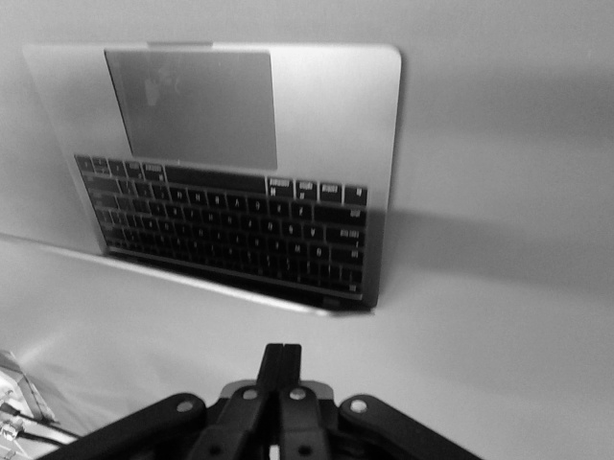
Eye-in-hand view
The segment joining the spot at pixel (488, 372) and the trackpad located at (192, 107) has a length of 33.5 centimeters.
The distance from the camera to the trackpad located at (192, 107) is 27.6 centimeters.
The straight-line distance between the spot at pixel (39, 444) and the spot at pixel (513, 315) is 85.4 centimeters.
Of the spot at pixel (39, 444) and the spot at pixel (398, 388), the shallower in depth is the spot at pixel (398, 388).
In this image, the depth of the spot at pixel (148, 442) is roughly 9.5 centimeters.
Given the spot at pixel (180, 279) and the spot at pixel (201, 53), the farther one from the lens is the spot at pixel (180, 279).
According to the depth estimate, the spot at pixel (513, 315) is 29.2 centimeters from the camera.
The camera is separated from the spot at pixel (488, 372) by 32.9 centimeters.
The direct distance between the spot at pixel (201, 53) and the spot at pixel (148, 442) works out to 23.9 centimeters.
